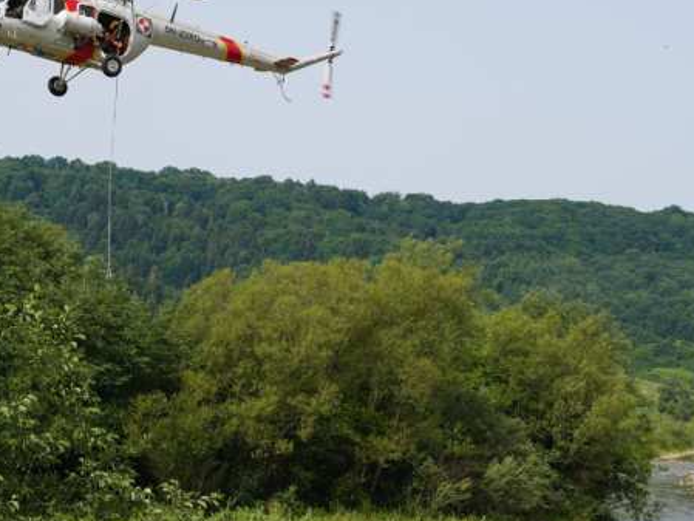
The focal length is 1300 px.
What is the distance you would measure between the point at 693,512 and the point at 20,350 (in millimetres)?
43580

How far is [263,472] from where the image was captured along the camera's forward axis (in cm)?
3858

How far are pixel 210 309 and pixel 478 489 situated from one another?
1014 cm

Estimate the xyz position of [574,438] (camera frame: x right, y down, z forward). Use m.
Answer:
(7.63, 5.97, 43.87)

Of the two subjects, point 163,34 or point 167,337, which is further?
point 167,337

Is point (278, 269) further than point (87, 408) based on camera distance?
Yes

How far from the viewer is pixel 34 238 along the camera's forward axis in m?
44.3

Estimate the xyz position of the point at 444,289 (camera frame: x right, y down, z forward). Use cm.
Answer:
(313, 94, 4192)

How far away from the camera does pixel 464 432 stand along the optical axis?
41739 mm

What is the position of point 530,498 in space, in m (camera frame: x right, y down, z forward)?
(5.65, 7.31, 40.12)

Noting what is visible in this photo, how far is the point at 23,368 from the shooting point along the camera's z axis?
13479 mm

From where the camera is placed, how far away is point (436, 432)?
40041 mm

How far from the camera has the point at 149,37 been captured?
67.5ft

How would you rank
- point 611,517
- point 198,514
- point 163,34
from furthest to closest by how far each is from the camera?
point 611,517, point 163,34, point 198,514

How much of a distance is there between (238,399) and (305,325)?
2.93 m

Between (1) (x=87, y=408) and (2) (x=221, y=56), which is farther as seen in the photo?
(2) (x=221, y=56)

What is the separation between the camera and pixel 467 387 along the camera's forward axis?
43.4 metres

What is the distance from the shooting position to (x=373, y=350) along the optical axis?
40365 mm

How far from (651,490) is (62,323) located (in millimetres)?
49247

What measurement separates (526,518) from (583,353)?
6.59 meters

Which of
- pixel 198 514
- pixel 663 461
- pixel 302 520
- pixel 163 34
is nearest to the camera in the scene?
pixel 198 514

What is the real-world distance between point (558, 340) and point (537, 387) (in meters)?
1.80

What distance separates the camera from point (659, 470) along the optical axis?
7124 centimetres
